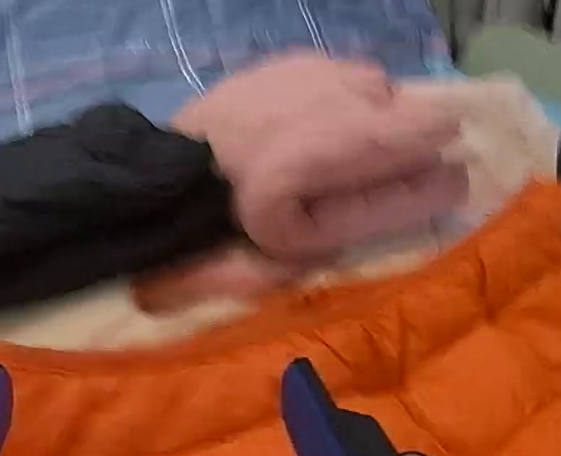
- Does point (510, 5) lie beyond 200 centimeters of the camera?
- nope
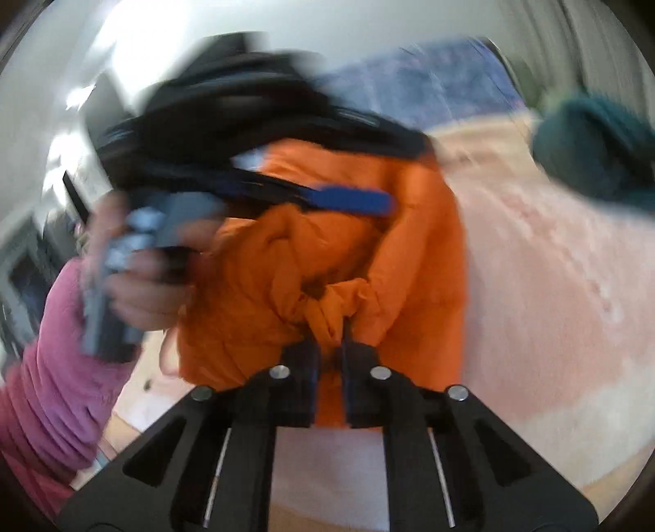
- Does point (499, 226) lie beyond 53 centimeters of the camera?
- nope
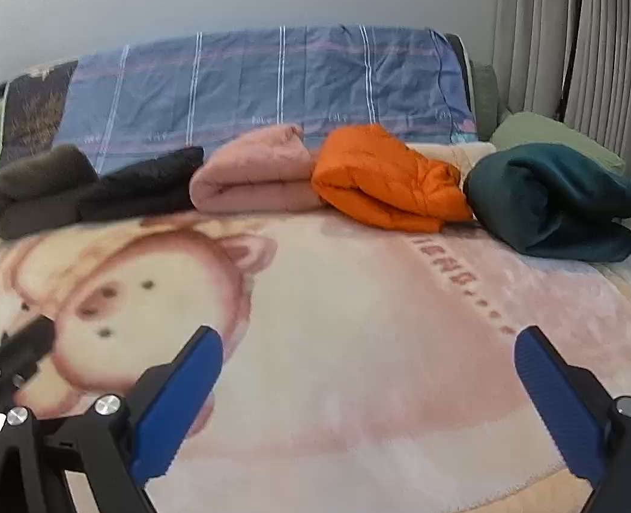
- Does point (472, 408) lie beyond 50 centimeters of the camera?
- nope
